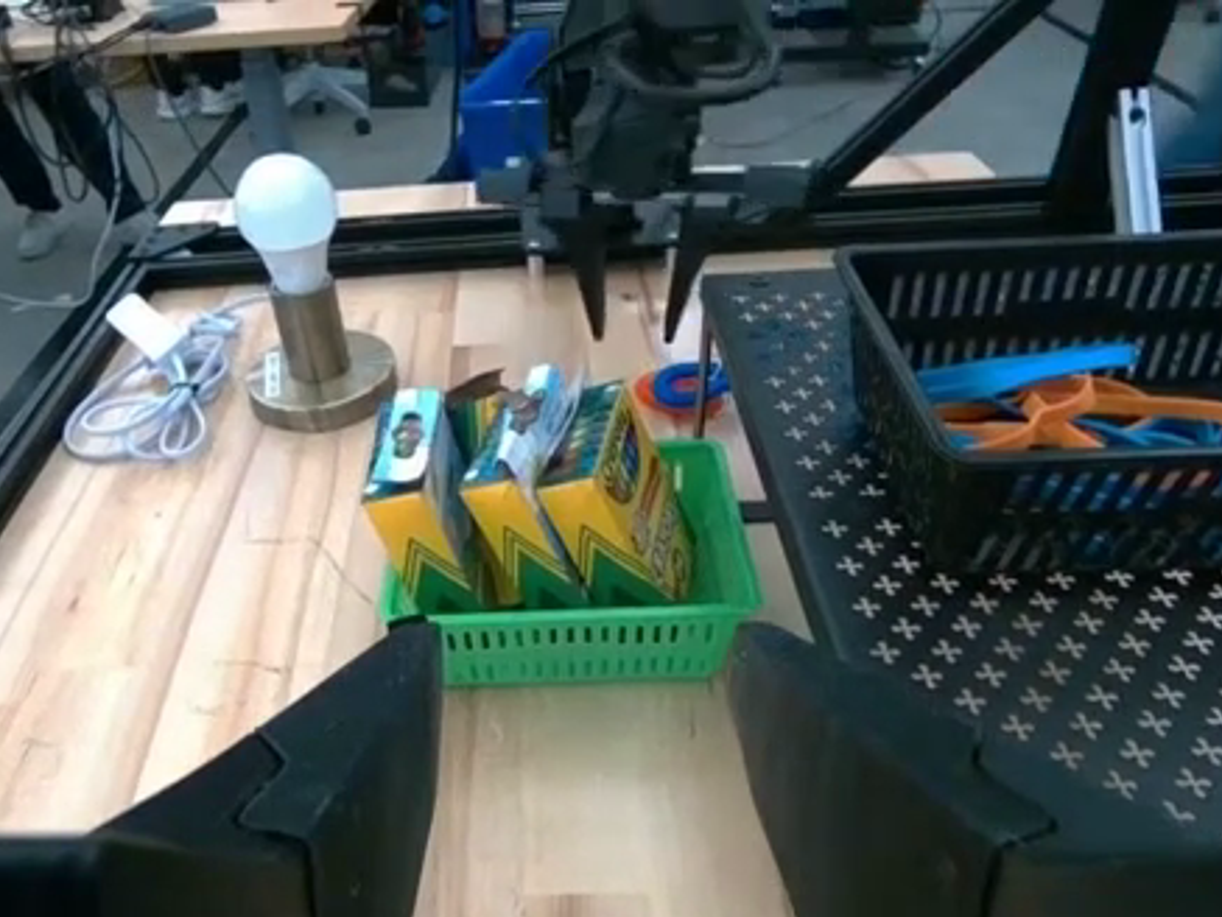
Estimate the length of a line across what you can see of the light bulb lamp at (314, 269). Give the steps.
Actual size ≈ 15.5 cm
Edges: (307, 161), (325, 428)
Size in pixels = √((325 - 307)² + (428 - 161)²) = 268 px
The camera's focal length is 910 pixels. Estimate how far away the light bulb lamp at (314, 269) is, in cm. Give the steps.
Depth = focal length × actual size / size in pixels = 910 × 15.5 / 268 = 52.6 cm
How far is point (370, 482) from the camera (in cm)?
36.4
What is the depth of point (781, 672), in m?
0.090
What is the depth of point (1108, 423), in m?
0.280
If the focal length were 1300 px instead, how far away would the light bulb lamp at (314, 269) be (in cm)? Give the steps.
Depth = focal length × actual size / size in pixels = 1300 × 15.5 / 268 = 75.2 cm
